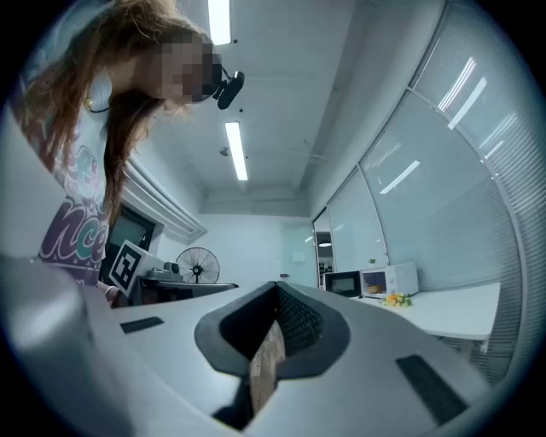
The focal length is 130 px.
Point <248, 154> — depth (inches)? Close to 99.9in.
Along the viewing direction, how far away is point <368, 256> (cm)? Estimated at 127.1cm.
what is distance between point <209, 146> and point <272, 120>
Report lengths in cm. Looks like 134.8cm.
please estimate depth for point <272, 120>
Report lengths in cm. I'd estimate 189.0cm.
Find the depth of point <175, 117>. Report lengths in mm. Depth: 1544mm.
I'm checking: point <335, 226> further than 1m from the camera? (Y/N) Y
